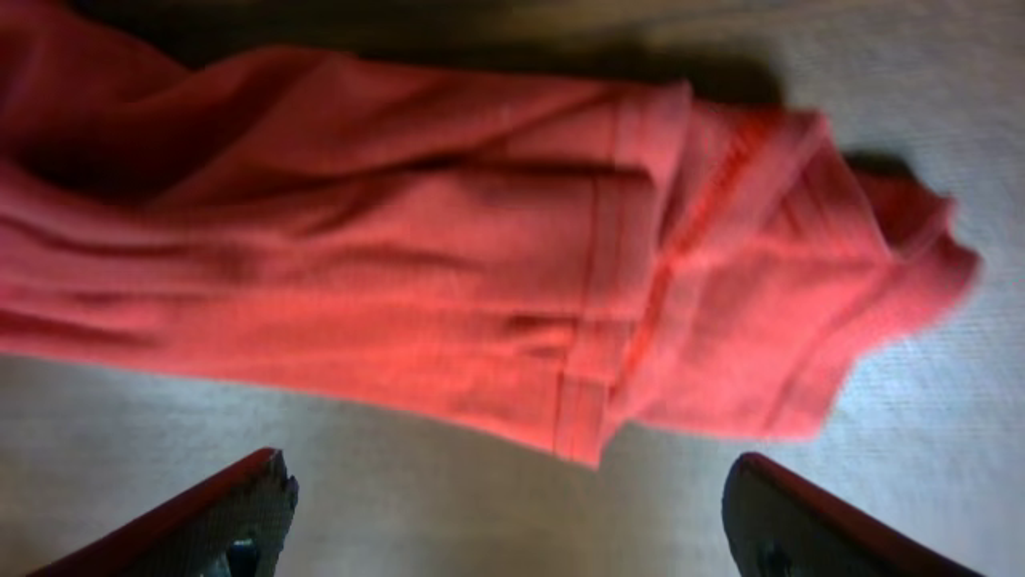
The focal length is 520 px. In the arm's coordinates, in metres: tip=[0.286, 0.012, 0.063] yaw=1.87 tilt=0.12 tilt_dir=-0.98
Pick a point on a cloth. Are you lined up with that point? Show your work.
Cloth: pixel (538, 258)
Going straight down, the gripper lands at: (530, 334)
Gap right in the image: about 0.002 m
Gap up in the image: about 0.023 m
Image right, in the arm's axes = (cos(yaw), sin(yaw)) = (cos(1.87), sin(1.87)) = (-0.295, 0.956)
Image up, in the arm's axes = (-sin(yaw), cos(yaw)) = (-0.956, -0.295)
Move = gap right * image right + gap up * image up = 0.002 * (-0.295, 0.956) + 0.023 * (-0.956, -0.295) = (-0.023, -0.005) m
New position = tip + move = (0.286, 0.012) + (-0.023, -0.005) = (0.263, 0.007) m
Distance to move = sqrt((-0.023)^2 + (-0.005)^2) = 0.024 m
Lined up (within 0.02 m)? 0.024 >= 0.02, so no
